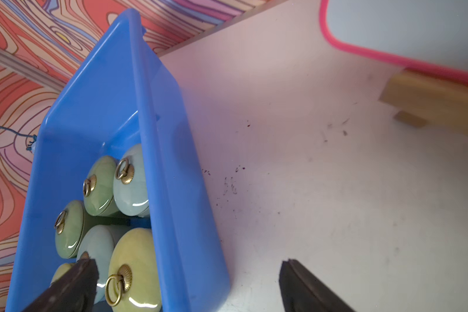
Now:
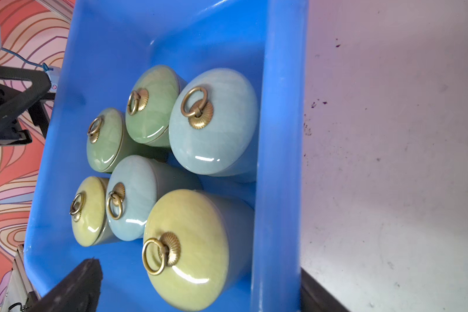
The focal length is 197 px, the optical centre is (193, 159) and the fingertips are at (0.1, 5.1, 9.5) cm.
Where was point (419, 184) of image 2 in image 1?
[304, 232]
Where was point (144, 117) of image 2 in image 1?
[96, 193]
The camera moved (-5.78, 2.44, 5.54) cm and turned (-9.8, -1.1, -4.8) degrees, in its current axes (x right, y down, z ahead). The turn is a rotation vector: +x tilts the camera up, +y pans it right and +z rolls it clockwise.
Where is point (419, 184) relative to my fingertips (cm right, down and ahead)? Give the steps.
In image 1: (304, 232)
Lens distortion: small
Corrected for the turn = (304, 232) rotated by (9.8, 1.1, 4.8) degrees = (298, 205)
Parallax in x = 298 - 419 = -121 px
Pixels from centre = 298 - 193 = 105 px
Depth = (focal length × move right - pixels from centre × move ahead) / parallax = (197 × (-5.78) - 105 × 5.54) / (-121) = (-1138.66 - 581.7) / (-121) = -1720.36 / (-121) = 14.2 cm
Right of the camera = (x - centre x) × depth / focal length = (419 - 193) × 14.2 / 197 = 16.3 cm
Down from the camera = (y - centre y) × depth / focal length = (184 - 159) × 14.2 / 197 = 1.8 cm
From the fingertips = (right, down, depth) - fingertips = (16.3, 1.8, 14.2) - (0.1, 5.1, 9.5) = (16.2, -3.3, 4.7) cm
Would closing now pinch that exact spot? no
